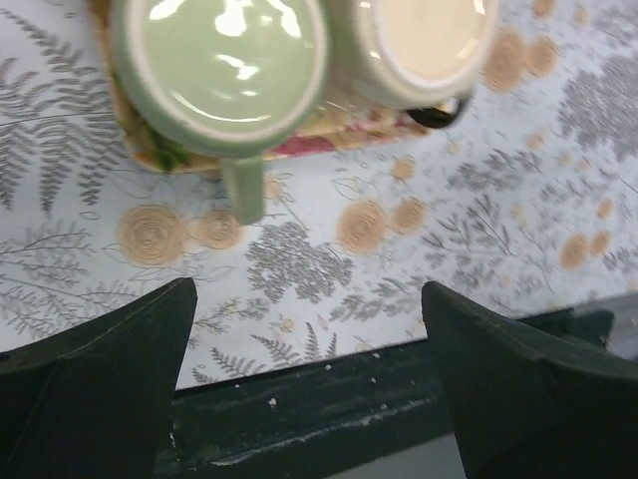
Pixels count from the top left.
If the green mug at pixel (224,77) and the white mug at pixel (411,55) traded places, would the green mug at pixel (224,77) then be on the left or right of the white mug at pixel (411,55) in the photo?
right

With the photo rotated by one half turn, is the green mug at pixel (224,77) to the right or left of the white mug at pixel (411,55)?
right

